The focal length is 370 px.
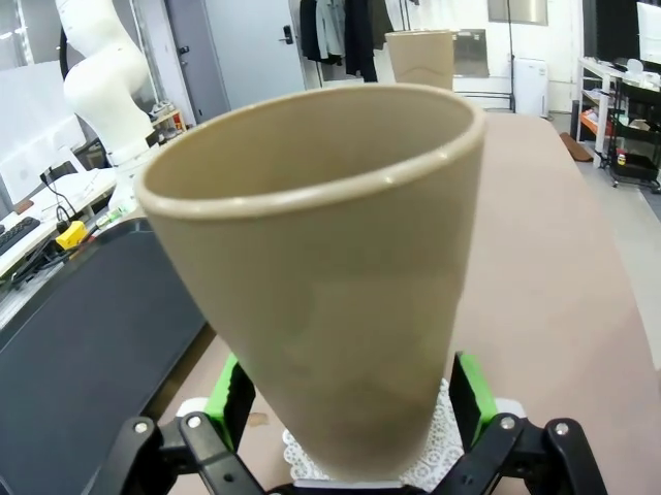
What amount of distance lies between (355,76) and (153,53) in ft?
7.00

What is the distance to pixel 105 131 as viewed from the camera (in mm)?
583

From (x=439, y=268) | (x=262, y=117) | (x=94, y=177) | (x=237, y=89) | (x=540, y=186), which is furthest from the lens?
(x=237, y=89)

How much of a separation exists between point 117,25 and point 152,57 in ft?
10.24

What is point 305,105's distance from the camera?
0.353ft

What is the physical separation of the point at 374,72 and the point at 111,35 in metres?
3.35

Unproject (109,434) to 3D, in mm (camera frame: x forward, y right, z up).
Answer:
(193, -145, -114)

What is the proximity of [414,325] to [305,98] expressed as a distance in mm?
77

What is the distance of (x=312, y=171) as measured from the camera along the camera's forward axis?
114 millimetres

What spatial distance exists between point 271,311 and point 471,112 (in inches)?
2.23

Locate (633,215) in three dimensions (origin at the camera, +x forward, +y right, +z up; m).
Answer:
(1.652, 1.768, 0.264)

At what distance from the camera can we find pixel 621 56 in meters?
2.52

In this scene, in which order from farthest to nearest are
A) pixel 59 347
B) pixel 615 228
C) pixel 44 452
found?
pixel 615 228
pixel 59 347
pixel 44 452

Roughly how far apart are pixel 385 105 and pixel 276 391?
8.3 centimetres

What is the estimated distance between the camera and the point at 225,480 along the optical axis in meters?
0.07

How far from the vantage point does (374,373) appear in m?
0.08

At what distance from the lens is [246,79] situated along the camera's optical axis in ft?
12.31

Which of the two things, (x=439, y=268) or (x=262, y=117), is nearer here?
(x=439, y=268)

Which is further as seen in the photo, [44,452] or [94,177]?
[94,177]

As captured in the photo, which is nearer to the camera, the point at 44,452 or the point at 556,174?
the point at 44,452

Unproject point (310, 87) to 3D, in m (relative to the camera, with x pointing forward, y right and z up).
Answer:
(3.714, -0.238, 1.871)

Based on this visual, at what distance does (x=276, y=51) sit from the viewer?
3424 mm

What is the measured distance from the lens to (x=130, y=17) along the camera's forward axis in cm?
258.2
